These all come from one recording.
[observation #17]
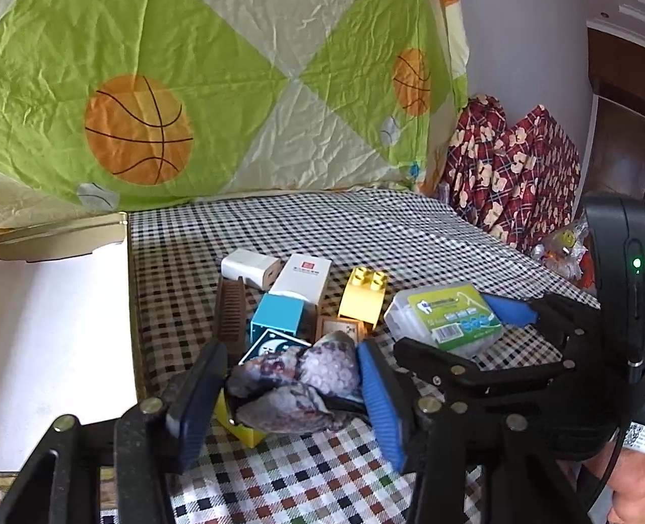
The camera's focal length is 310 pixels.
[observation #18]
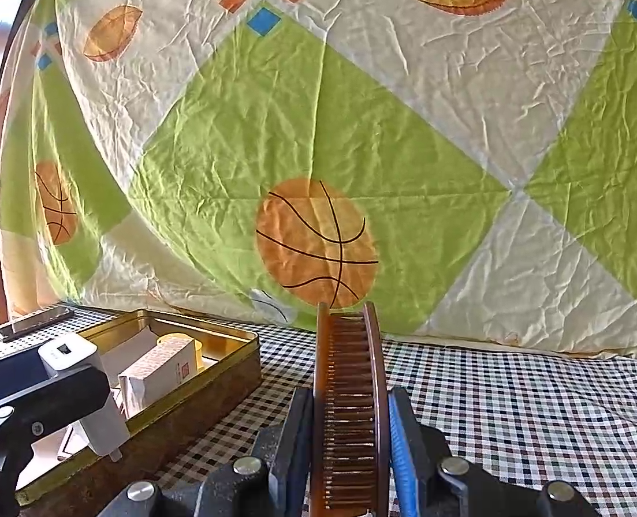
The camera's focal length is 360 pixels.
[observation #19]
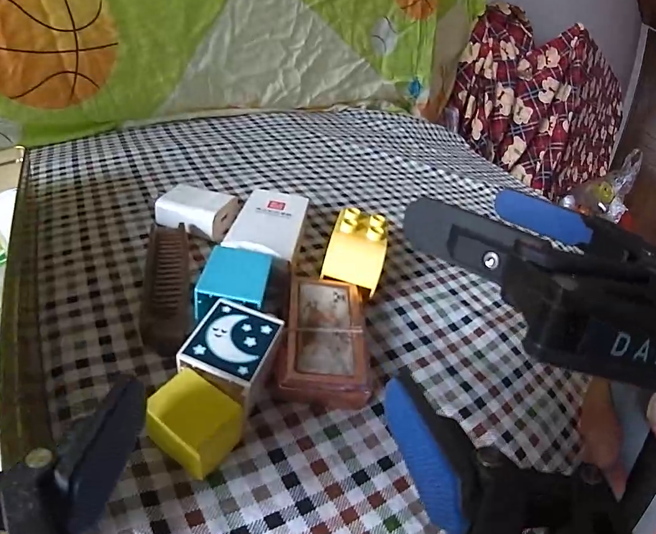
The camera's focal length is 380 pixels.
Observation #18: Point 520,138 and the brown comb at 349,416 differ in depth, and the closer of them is the brown comb at 349,416.
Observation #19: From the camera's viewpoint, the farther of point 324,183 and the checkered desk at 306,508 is point 324,183.
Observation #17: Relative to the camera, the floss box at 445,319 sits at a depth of eighteen centimetres.
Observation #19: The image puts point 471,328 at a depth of twenty-three centimetres.
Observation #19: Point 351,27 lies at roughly forty-eight centimetres from the camera.
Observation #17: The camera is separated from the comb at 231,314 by twenty-three centimetres.
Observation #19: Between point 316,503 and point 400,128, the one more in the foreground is point 316,503.
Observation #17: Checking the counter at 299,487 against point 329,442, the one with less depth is the counter at 299,487.
